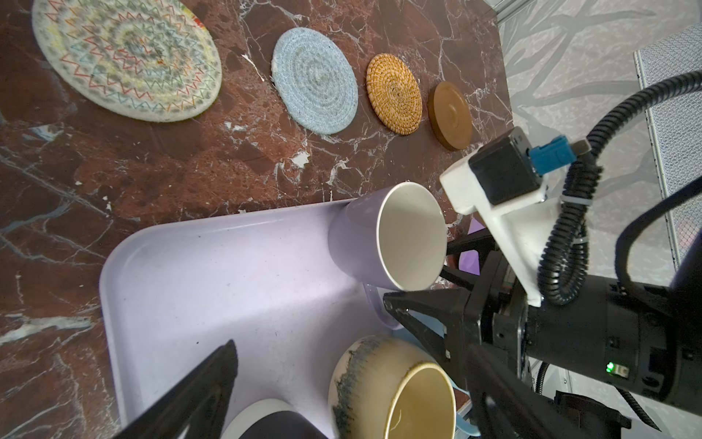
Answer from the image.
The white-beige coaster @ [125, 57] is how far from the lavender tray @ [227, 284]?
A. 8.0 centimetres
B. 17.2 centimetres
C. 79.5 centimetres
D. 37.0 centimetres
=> B
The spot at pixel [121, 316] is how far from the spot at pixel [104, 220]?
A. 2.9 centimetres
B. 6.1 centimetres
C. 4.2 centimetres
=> B
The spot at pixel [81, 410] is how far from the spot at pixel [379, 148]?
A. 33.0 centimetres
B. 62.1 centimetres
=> A
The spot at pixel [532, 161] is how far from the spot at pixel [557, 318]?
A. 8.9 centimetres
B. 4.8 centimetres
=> A
